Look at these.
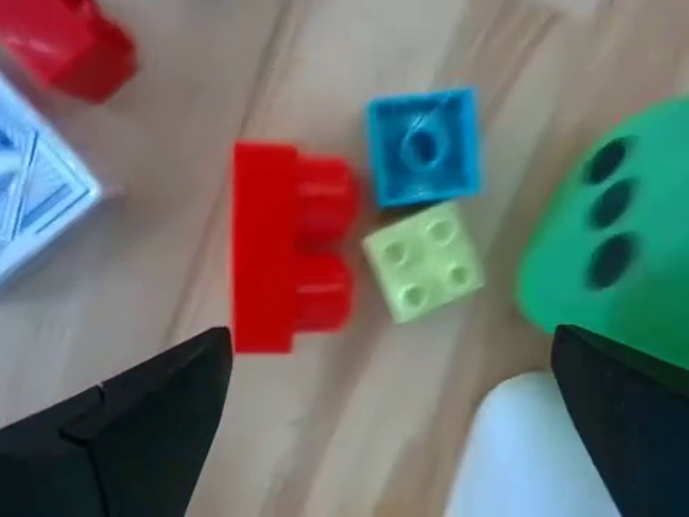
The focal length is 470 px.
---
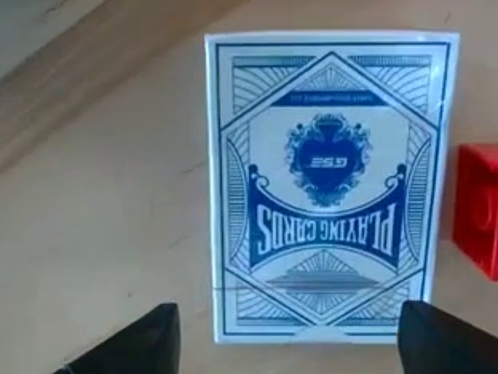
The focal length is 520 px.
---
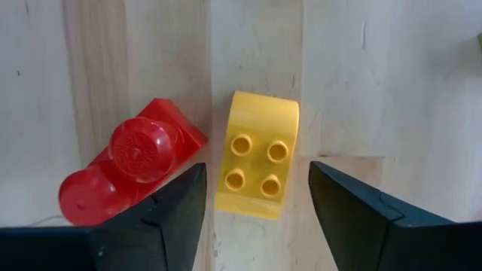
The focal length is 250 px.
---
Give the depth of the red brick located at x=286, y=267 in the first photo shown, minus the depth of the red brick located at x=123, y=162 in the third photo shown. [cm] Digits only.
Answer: 4.0
